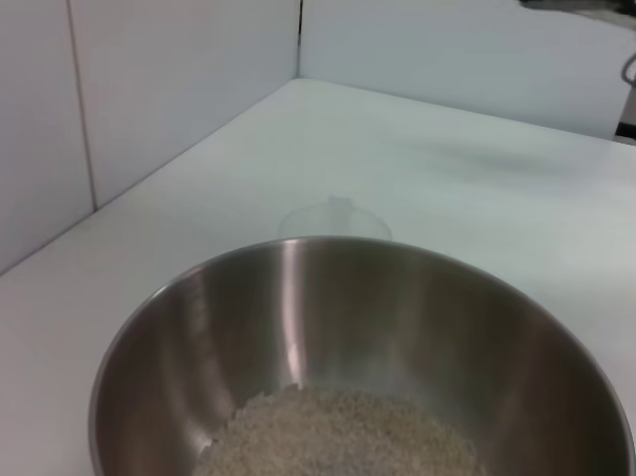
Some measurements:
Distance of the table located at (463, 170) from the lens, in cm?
64.5 centimetres

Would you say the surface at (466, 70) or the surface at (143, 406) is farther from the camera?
The surface at (466, 70)

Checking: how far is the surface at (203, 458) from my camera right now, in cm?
33.0 centimetres

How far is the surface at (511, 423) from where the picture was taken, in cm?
33.2 centimetres

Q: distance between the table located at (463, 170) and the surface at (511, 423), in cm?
35.6 centimetres

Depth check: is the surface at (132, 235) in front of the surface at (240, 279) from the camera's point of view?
No

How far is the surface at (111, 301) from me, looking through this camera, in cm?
44.4 centimetres

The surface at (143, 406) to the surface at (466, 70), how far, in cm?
59.3 centimetres

